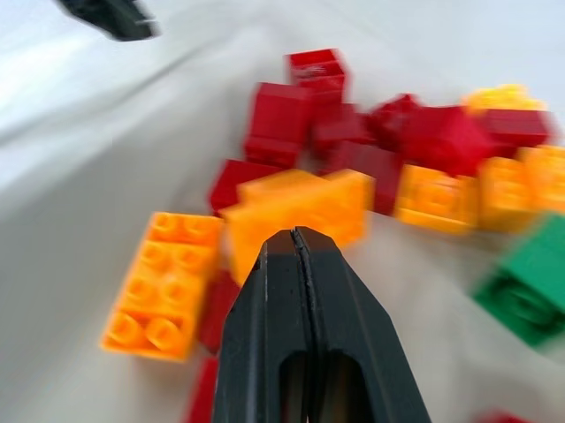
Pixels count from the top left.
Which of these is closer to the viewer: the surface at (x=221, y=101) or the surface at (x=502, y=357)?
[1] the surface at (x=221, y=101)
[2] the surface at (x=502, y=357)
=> 2
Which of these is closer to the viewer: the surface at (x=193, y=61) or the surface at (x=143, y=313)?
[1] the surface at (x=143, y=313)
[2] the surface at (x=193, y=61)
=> 1
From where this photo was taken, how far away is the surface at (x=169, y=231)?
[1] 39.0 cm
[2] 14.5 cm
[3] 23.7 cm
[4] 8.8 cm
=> 2
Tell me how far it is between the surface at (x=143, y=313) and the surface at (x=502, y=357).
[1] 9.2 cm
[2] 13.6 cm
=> 2
